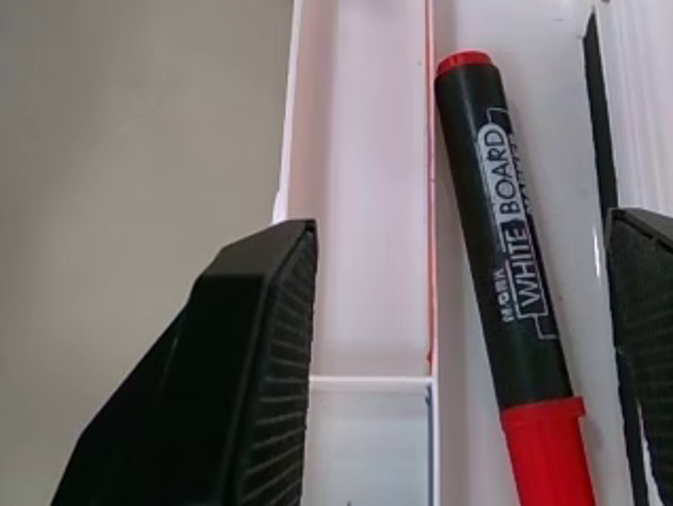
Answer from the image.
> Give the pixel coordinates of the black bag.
Black bag not found
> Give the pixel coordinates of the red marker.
(517, 295)
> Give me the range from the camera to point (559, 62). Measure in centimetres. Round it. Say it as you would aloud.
Twenty-three centimetres
